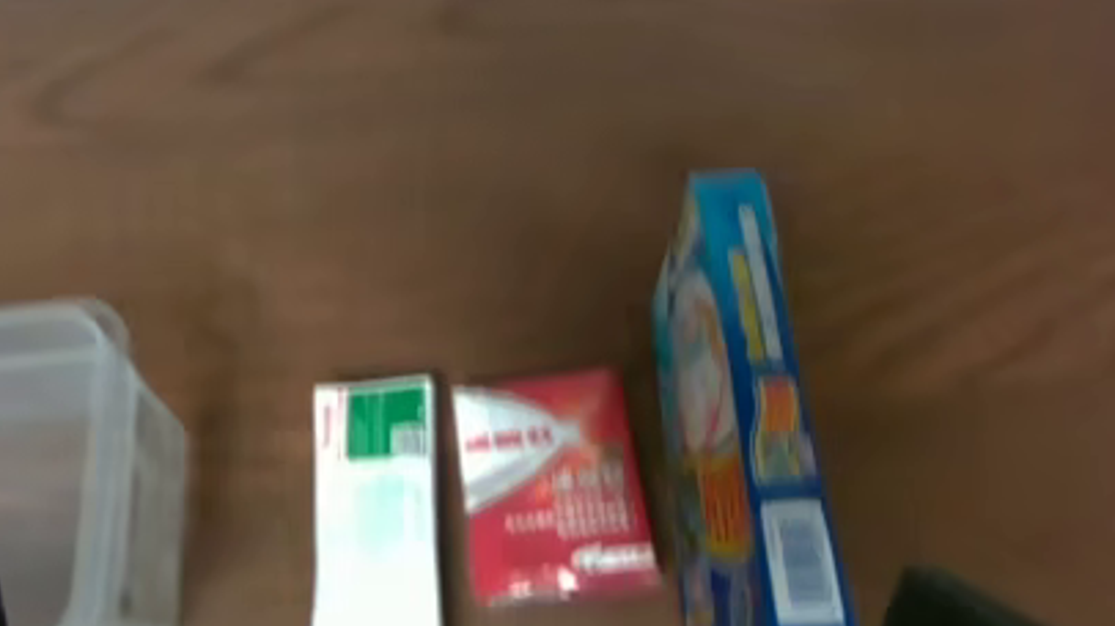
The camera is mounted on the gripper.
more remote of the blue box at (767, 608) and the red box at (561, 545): red box
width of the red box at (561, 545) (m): 0.067
